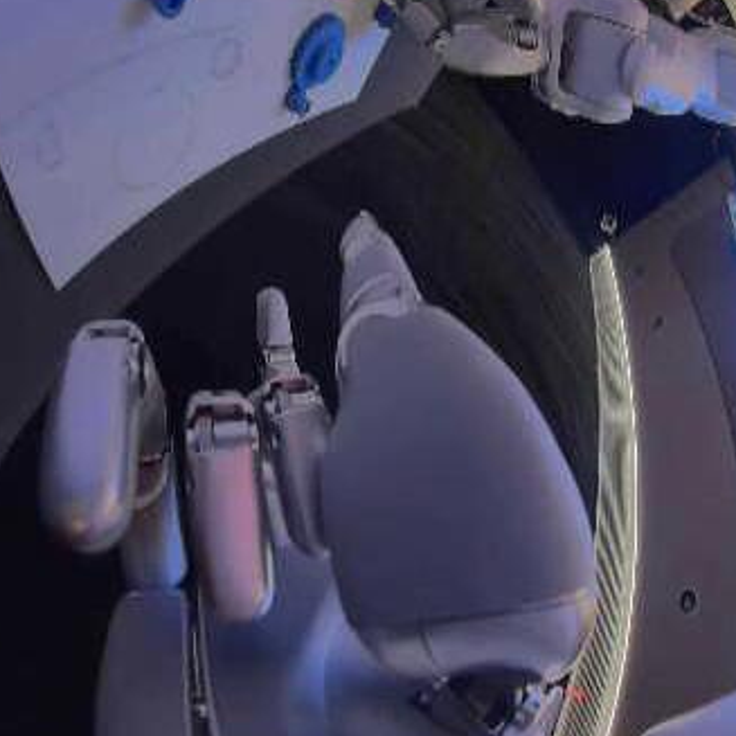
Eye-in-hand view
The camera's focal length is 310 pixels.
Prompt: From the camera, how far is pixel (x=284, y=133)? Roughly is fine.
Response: 11 in.

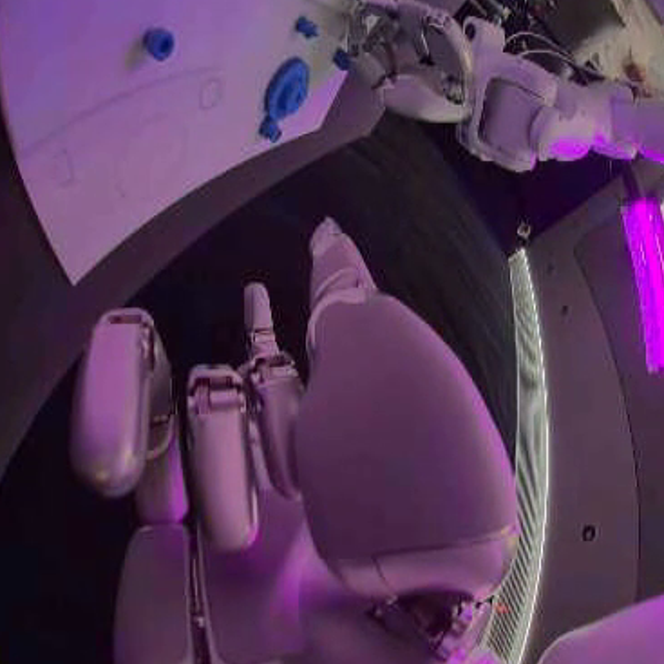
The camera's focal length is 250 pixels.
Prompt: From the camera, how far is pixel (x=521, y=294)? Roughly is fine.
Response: 81 in.

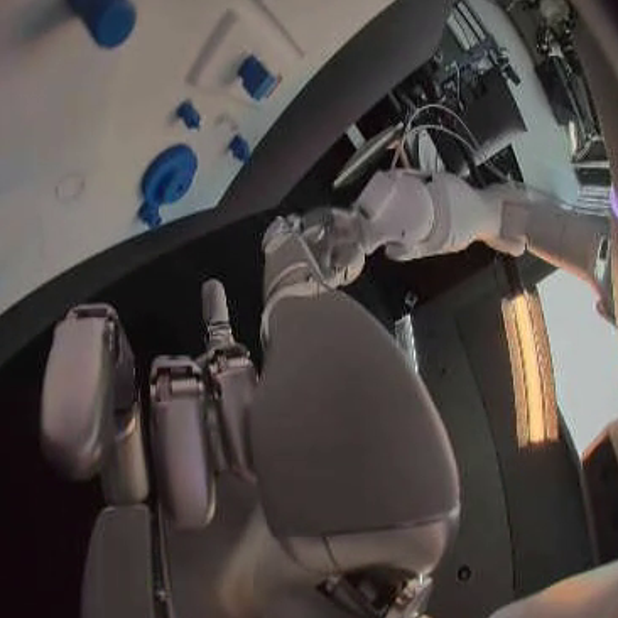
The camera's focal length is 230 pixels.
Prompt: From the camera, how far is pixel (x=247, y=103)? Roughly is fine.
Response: 8 in.

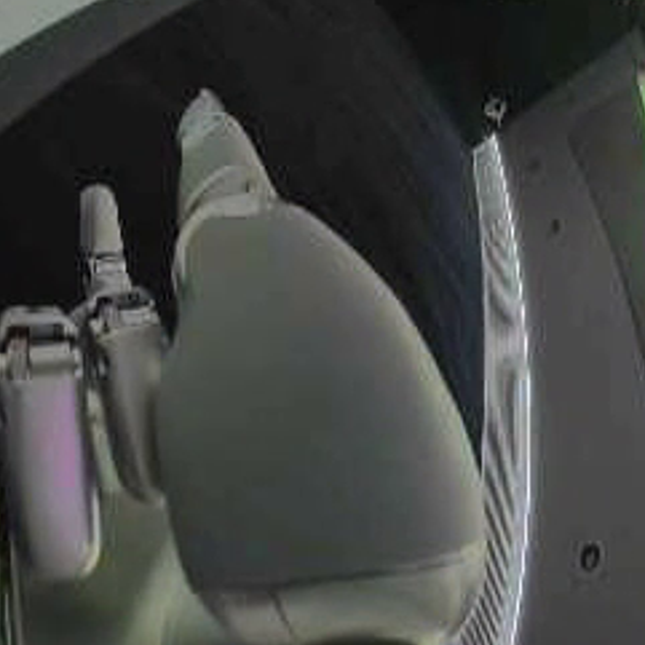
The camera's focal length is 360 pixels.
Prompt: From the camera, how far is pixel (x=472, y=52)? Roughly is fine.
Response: 102 in.

